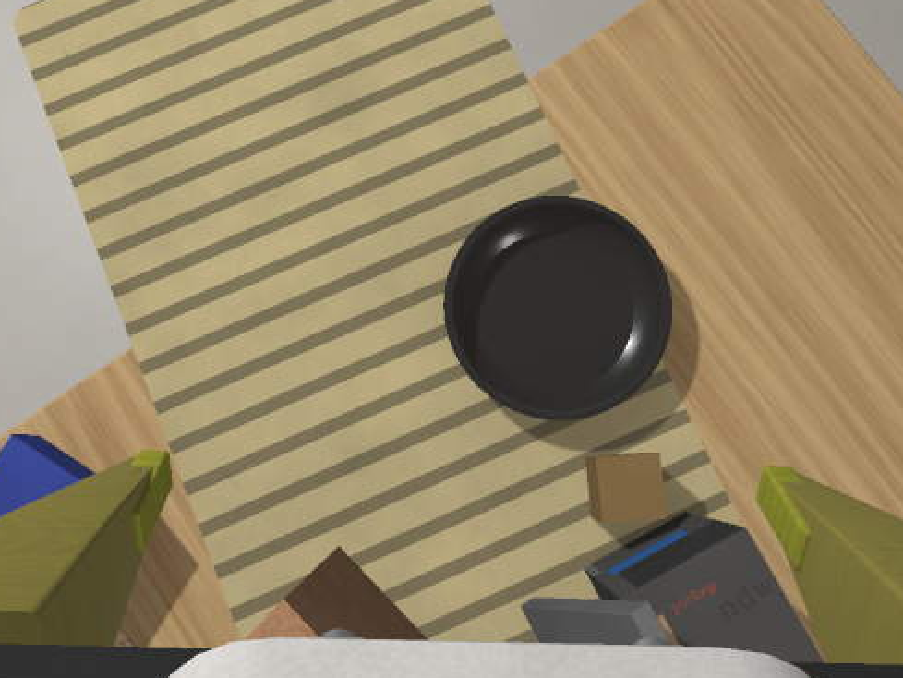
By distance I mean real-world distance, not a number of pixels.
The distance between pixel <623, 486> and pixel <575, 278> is 0.100 meters.
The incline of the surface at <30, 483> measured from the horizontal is 0°.
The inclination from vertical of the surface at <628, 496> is 90°.
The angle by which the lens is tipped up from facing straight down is 7°.
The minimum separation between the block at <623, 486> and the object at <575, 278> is 0.017 meters.
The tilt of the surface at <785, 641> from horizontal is 0°.
